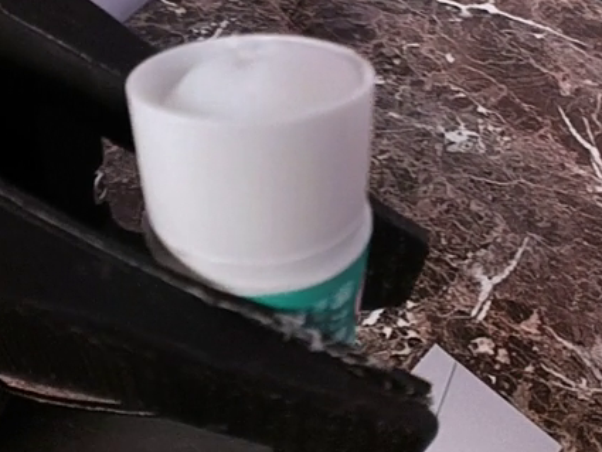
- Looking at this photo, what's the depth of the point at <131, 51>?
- 7 centimeters
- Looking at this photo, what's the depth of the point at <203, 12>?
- 48 centimeters
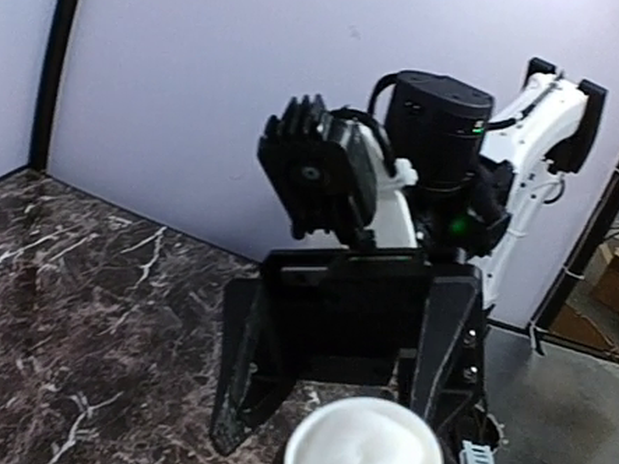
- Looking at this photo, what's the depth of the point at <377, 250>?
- 22 centimeters
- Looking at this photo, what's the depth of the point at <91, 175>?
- 85 centimeters
